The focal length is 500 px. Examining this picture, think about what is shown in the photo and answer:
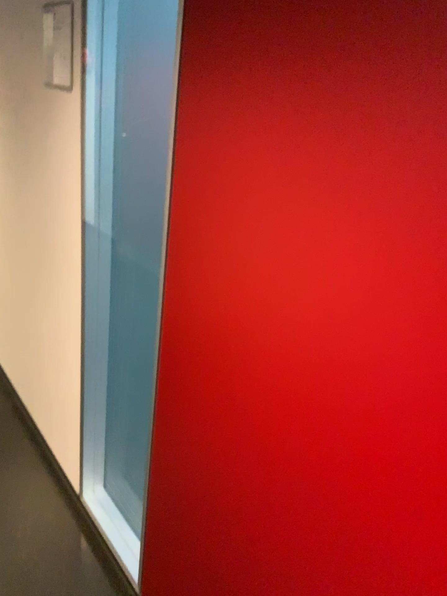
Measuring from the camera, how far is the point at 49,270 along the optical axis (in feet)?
5.81

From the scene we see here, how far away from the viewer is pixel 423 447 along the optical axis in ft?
2.15

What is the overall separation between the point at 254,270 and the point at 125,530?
1.25 metres

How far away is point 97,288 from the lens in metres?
1.56

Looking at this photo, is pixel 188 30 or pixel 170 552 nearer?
pixel 188 30

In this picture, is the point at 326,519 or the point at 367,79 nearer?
the point at 367,79

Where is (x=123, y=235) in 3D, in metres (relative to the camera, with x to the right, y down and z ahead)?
(-0.30, -0.17, 1.50)

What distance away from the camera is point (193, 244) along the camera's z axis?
101cm

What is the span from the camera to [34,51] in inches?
61.9

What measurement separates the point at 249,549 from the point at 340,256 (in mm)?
662

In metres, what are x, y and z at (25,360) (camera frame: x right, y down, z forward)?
(-0.88, 0.31, 2.24)

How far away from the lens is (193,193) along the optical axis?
38.8 inches

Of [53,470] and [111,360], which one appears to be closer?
[111,360]

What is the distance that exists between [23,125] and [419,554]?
173 cm

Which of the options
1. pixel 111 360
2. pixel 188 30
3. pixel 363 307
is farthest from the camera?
pixel 111 360

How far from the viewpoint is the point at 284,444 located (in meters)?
0.88

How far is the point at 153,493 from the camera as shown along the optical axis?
135 cm

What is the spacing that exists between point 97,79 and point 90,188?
0.96ft

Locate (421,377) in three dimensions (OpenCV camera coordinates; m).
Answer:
(0.26, 0.11, 0.64)

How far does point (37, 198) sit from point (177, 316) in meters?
0.94

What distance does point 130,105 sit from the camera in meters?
1.36

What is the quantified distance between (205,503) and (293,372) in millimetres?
487

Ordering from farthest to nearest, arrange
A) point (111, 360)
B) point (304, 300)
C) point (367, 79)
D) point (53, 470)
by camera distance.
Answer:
1. point (53, 470)
2. point (111, 360)
3. point (304, 300)
4. point (367, 79)
